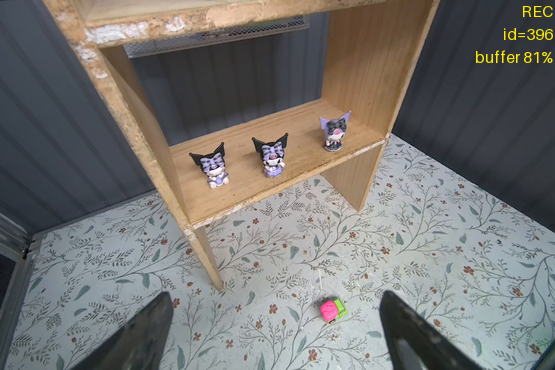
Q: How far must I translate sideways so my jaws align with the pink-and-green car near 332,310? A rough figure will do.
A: Right by 0.10 meters.
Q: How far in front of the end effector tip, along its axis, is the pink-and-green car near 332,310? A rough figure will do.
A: About 0.18 meters.
